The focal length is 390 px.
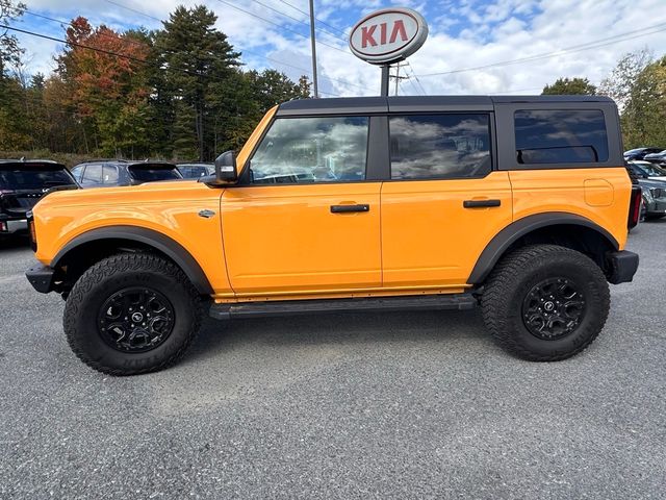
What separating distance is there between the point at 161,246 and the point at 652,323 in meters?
4.39

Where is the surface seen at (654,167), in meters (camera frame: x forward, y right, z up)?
(11.38, 9.40, 2.42)

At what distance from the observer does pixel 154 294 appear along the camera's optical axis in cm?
285

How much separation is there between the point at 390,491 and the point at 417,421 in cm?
55

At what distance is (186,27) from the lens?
37.8m

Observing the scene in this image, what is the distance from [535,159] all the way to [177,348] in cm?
307

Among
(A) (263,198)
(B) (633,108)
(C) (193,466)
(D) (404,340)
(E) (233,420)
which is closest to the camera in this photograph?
(C) (193,466)

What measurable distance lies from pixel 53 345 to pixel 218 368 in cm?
161

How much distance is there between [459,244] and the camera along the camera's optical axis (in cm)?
291

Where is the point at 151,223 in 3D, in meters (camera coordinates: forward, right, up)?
(2.79, -1.30, 0.19)

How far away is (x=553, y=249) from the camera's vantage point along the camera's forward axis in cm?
293

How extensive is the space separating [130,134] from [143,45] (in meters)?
8.04

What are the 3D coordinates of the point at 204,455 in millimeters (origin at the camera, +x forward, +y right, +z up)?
(2078, -688, -1099)

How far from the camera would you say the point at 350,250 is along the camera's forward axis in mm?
2873

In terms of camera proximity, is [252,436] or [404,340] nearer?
[252,436]

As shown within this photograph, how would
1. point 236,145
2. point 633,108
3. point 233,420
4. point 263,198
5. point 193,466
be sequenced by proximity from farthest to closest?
point 236,145 → point 633,108 → point 263,198 → point 233,420 → point 193,466

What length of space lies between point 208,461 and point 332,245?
1.55 m

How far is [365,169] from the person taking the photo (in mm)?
2914

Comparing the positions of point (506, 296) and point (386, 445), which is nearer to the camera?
point (386, 445)

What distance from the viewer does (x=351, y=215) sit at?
9.26ft

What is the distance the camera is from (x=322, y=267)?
2.89 metres

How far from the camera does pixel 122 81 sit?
34938 mm

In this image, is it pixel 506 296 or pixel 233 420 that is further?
pixel 506 296
